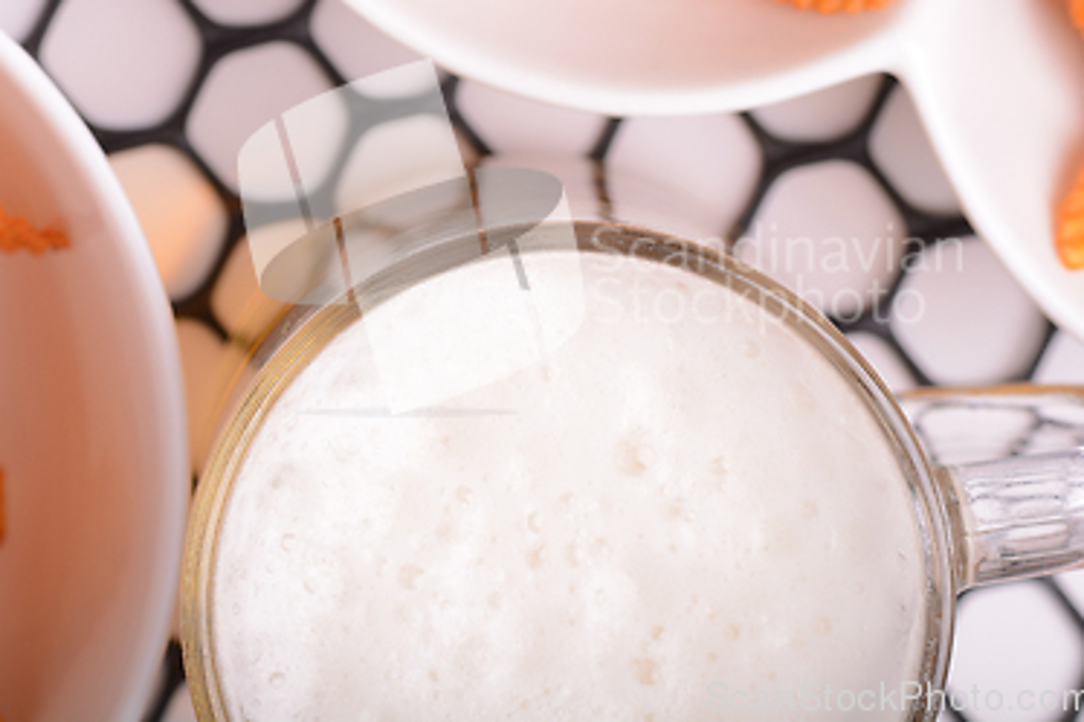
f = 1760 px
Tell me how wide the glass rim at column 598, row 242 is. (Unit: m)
0.080

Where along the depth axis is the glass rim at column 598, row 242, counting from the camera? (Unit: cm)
20.6

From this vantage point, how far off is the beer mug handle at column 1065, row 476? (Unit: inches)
8.4

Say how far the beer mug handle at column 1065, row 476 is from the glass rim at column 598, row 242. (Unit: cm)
6.4

